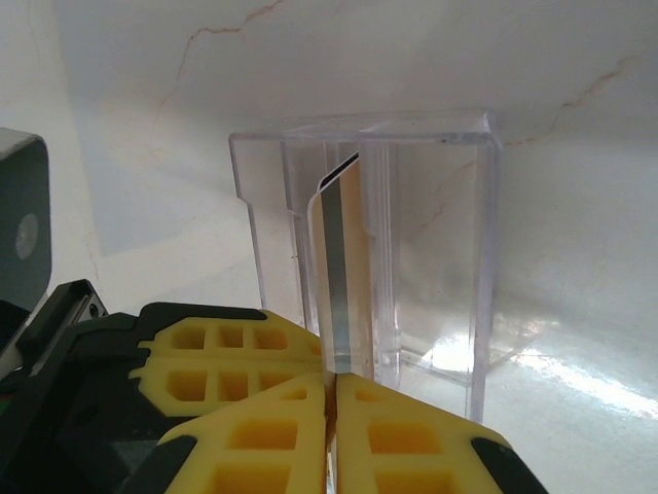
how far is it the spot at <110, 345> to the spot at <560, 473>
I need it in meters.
0.165
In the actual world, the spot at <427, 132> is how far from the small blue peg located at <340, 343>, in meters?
no small blue peg in view
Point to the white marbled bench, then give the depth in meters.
<576, 184>, 0.120 meters
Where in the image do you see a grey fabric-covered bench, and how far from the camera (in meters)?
not found
